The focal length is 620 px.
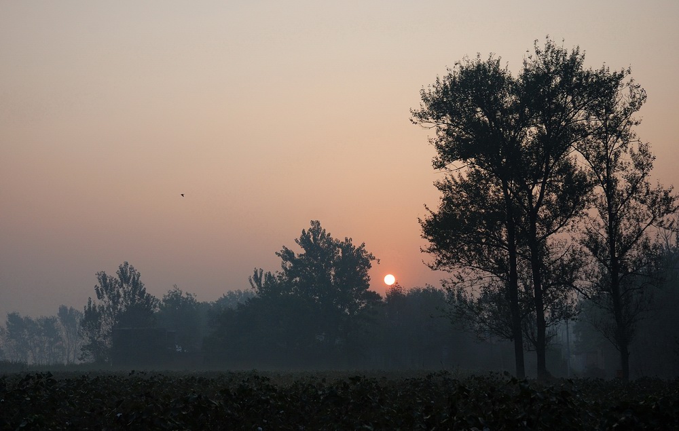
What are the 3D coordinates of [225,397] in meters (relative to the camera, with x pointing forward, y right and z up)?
(16.16, -2.98, -4.77)

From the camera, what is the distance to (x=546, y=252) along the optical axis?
36.3m

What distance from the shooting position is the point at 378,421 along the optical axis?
13.5 meters

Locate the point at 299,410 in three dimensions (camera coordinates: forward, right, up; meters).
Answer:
(15.84, -1.02, -5.01)

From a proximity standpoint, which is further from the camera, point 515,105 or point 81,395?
point 515,105

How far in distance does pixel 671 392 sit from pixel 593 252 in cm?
1836

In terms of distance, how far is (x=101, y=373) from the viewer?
5175 cm

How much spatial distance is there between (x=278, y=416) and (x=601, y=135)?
2792 centimetres

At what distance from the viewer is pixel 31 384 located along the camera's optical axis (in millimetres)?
20953

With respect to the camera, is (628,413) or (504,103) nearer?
(628,413)

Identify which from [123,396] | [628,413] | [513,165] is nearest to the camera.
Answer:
[628,413]

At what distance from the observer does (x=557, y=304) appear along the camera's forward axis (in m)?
36.4

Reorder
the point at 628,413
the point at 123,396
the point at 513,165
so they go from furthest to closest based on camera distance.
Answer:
the point at 513,165 > the point at 123,396 > the point at 628,413

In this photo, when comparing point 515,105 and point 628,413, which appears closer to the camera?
point 628,413

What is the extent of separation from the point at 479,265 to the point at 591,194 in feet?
24.9

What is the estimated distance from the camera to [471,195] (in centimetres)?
3631

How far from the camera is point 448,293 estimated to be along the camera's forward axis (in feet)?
124

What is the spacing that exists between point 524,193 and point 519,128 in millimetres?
3734

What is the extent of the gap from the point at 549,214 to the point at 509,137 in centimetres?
513

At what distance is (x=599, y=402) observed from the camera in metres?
16.1

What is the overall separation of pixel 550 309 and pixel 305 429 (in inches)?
1020

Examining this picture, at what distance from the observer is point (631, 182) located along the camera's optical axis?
36.5 m

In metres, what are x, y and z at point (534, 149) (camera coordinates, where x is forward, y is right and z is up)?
(34.69, 10.98, 3.71)
